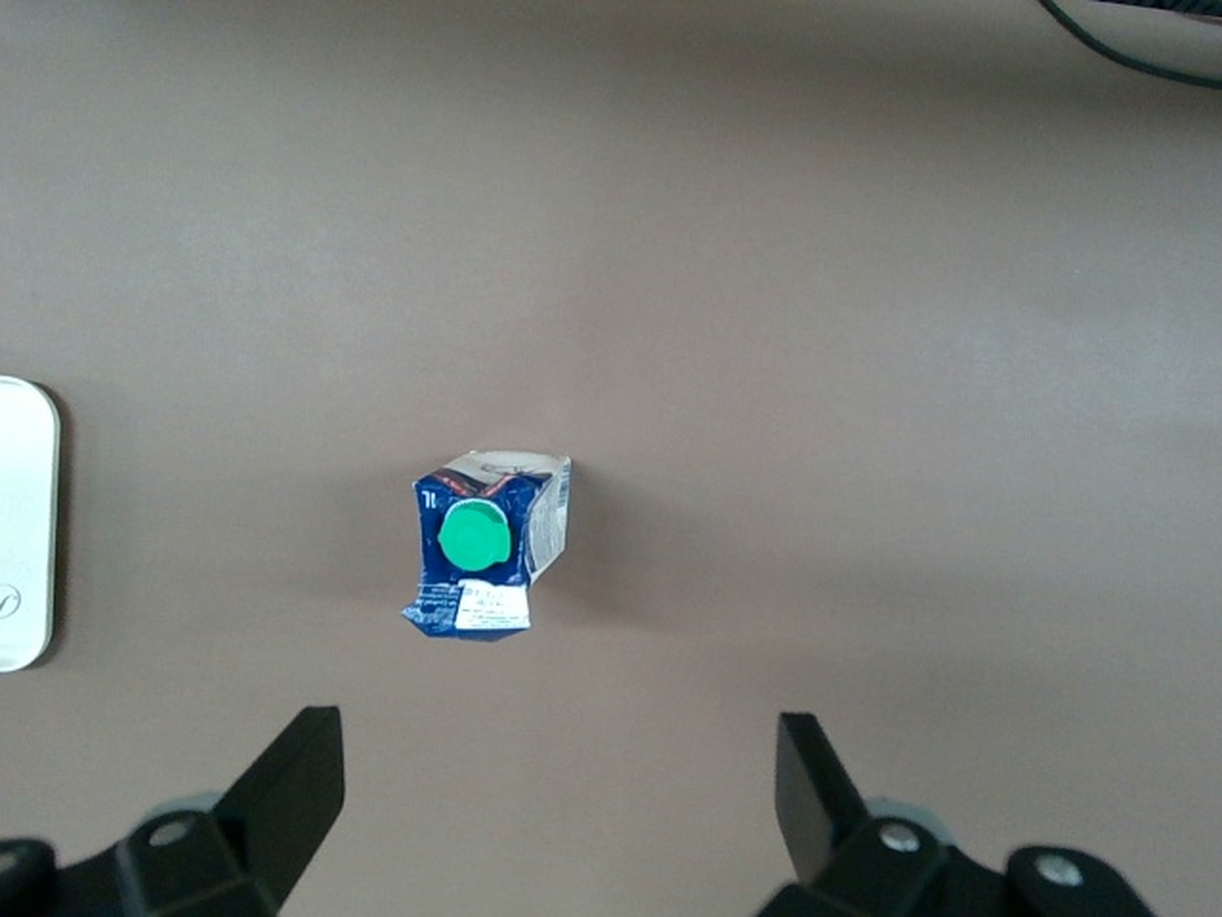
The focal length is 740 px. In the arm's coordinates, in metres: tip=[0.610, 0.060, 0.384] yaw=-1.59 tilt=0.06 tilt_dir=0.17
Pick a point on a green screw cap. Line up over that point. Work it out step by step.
Green screw cap: pixel (472, 535)
Going straight down, the gripper lands at: (602, 514)
Offset right in the image ~ -0.056 m
Offset up in the image ~ 0.016 m (as if seen from straight overhead; perspective puts the point's pixel below the landing spot)
Image right, in the arm's axes = (cos(yaw), sin(yaw)) = (cos(-1.59), sin(-1.59)) = (-0.019, -1.000)
Image up, in the arm's axes = (-sin(yaw), cos(yaw)) = (1.000, -0.019)
Move = offset right * image right + offset up * image up = -0.056 * (-0.019, -1.000) + 0.016 * (1.000, -0.019) = (0.017, 0.056) m
Target = tip + move = (0.610, 0.060) + (0.017, 0.056) = (0.627, 0.116) m
Length of the move = sqrt(0.017**2 + 0.056**2) = 0.059 m
Lined up to begin with (within 0.02 m)? 0.059 >= 0.02, so no
